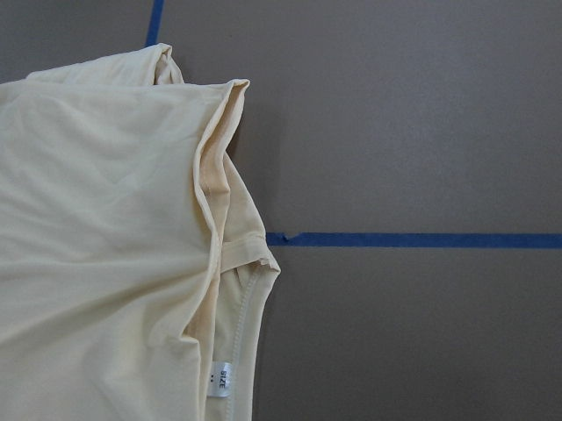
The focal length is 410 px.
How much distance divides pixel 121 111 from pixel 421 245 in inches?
9.85

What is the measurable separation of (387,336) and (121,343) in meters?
0.17

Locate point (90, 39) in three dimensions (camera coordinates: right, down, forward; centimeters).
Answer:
(-18.1, -16.1, 38.3)

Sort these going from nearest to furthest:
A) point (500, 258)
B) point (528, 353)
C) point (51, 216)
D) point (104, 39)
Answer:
point (528, 353)
point (500, 258)
point (51, 216)
point (104, 39)

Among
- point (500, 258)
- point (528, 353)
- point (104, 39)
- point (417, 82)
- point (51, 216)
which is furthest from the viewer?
point (104, 39)

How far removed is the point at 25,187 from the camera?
312mm

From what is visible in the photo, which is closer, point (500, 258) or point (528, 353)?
point (528, 353)

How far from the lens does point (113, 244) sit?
0.934 ft

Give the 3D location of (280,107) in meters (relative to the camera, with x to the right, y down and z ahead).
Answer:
(-0.001, -0.083, 0.329)

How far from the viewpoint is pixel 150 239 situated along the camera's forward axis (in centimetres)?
28.6

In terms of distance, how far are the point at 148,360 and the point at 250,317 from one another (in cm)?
7.1

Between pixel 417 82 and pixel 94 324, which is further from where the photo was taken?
pixel 417 82

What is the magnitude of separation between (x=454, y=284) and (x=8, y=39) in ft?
1.50

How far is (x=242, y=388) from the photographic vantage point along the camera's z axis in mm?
254

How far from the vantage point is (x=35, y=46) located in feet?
1.27

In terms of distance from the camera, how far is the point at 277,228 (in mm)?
294

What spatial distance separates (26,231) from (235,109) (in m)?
0.18

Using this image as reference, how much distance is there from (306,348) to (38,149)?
0.852ft

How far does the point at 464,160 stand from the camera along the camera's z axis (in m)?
0.29

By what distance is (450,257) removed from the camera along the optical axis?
27.0 cm

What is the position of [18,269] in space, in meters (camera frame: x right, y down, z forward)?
(-0.182, 0.042, 0.280)

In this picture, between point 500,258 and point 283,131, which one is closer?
point 500,258

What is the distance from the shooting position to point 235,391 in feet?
0.83
